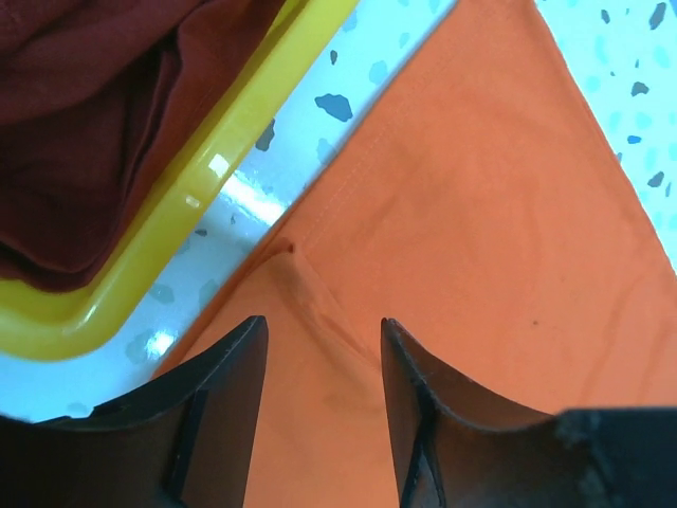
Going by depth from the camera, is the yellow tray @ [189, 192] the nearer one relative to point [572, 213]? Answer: Yes.
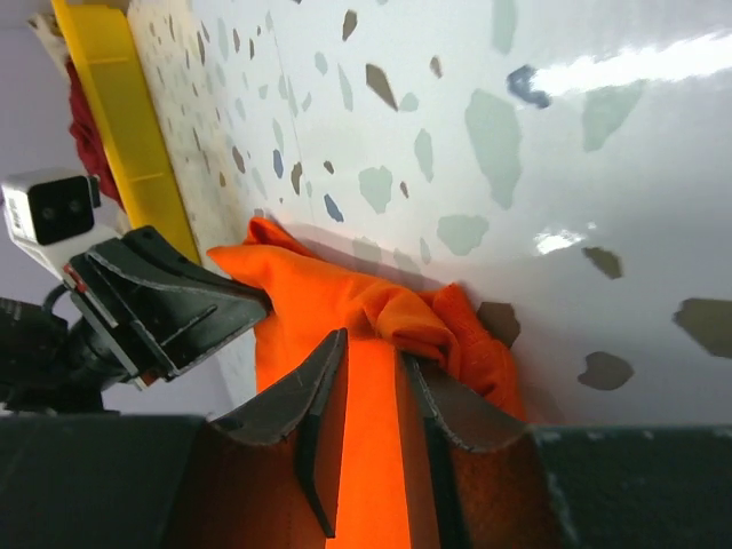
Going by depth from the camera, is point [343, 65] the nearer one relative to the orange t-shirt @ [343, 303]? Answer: Yes.
